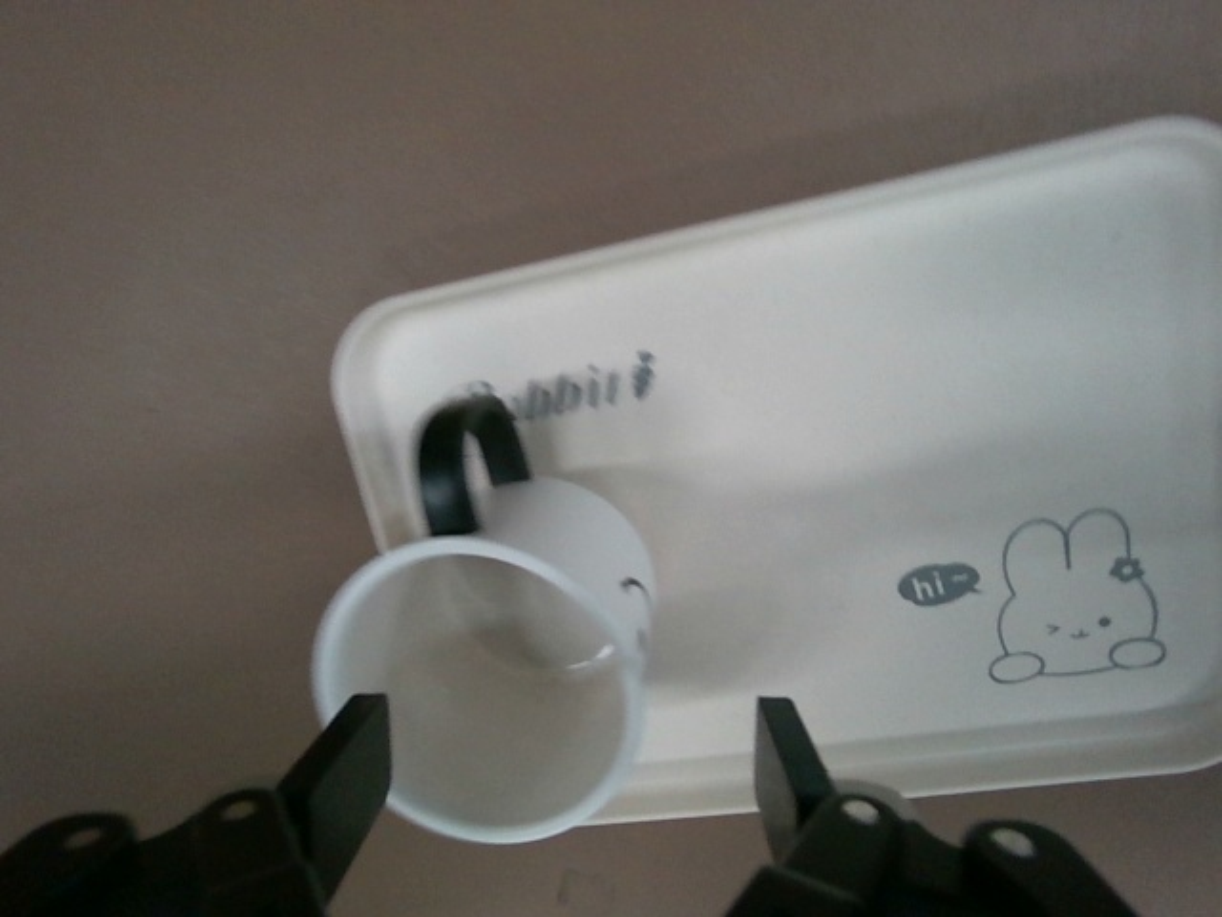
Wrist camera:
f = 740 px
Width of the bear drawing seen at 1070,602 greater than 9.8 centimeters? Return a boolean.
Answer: False
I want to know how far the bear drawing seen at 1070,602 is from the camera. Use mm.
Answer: About 260 millimeters from the camera.
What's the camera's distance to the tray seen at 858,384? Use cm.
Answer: About 25.2 centimeters.
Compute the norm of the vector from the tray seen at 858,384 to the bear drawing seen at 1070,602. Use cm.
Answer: 11.0 centimeters or so.
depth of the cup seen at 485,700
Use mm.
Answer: It's 264 millimeters away.
